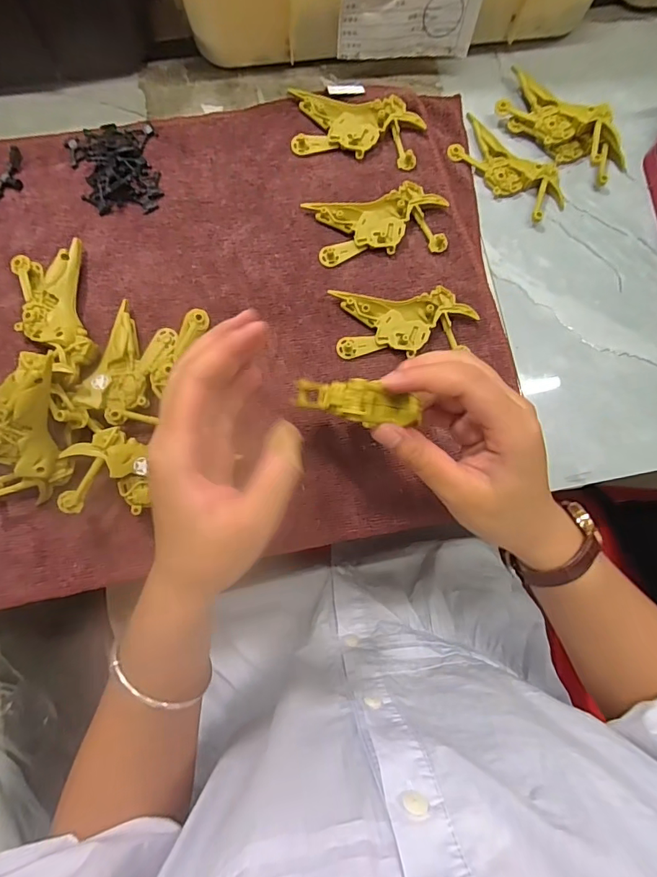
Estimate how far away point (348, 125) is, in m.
0.35
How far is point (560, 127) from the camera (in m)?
0.35
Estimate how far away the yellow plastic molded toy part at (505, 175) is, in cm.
36.4
